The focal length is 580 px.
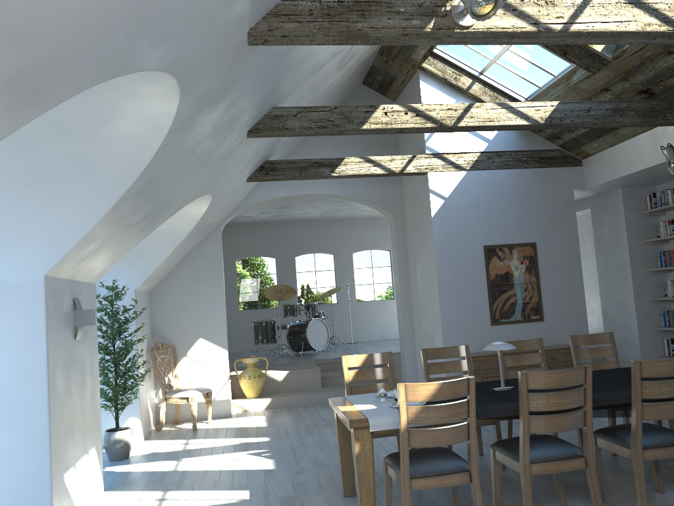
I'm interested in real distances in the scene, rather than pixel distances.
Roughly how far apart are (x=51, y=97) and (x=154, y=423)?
21.1 ft

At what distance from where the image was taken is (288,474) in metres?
5.21

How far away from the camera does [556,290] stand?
7.77 m

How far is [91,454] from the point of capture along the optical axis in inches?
187

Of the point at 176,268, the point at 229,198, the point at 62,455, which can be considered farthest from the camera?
the point at 176,268

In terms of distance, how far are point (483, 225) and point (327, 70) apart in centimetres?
302

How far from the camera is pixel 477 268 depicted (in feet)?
25.0

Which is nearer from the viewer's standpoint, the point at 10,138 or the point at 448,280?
the point at 10,138

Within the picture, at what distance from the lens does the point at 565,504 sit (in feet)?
13.0

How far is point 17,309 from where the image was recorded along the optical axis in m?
3.84

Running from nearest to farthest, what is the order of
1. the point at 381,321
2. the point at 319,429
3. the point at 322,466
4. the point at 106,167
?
the point at 106,167 < the point at 322,466 < the point at 319,429 < the point at 381,321

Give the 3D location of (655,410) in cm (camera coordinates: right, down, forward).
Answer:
(197, 97, 360)

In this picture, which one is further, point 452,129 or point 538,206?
point 538,206

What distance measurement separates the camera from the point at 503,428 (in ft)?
20.7

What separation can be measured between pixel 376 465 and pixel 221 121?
10.8 feet

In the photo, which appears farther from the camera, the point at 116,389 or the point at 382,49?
the point at 382,49

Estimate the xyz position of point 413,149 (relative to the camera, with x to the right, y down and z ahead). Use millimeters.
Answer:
(1077, -1447, 8202)

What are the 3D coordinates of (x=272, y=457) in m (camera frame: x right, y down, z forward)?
(-0.64, 2.04, 5.82)

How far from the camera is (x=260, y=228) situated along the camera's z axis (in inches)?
538

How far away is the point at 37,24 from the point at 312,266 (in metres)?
12.1

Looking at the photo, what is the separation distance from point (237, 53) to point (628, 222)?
255 inches

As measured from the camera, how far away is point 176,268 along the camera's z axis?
8274mm

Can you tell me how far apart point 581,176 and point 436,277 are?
2.50 meters
